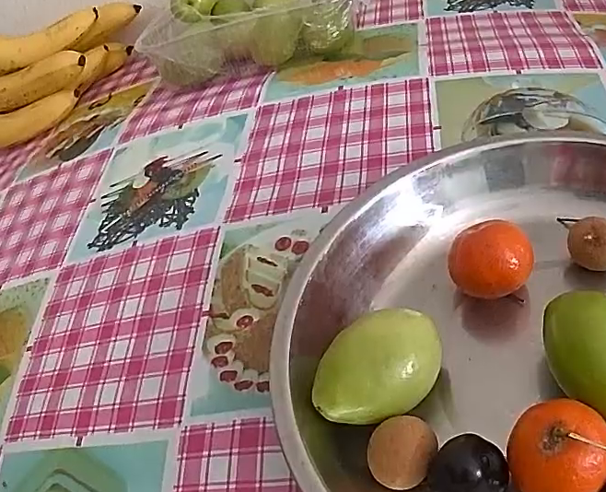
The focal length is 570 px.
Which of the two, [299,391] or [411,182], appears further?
[411,182]

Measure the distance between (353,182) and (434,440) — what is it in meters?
0.175

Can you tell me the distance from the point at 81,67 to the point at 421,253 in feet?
1.370

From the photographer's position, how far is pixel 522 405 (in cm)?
20.1

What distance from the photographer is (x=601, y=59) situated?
36.0 centimetres

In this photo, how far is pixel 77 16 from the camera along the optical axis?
526 mm

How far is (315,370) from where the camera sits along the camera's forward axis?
0.216 m

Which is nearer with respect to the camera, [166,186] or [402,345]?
[402,345]

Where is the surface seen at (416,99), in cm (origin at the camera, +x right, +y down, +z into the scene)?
(7.0, -10.1, 37.0)

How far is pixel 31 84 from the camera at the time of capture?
516mm

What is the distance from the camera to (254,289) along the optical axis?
288 mm

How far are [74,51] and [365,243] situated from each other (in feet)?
1.512

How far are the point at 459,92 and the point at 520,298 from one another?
0.596ft

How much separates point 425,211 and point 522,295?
62 mm

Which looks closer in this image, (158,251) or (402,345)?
(402,345)

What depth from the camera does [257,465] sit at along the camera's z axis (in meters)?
0.218

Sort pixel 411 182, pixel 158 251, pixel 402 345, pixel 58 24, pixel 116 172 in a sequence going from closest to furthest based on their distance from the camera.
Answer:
pixel 402 345 → pixel 411 182 → pixel 158 251 → pixel 116 172 → pixel 58 24

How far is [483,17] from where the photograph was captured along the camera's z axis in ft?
1.485

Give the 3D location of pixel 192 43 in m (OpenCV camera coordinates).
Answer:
(-0.096, -0.166, 0.436)

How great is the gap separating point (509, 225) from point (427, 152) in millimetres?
111

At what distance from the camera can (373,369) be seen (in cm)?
19.7

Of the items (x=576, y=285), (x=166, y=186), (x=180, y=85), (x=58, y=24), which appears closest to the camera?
(x=576, y=285)

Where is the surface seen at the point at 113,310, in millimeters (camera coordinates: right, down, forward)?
(-110, 31, 314)
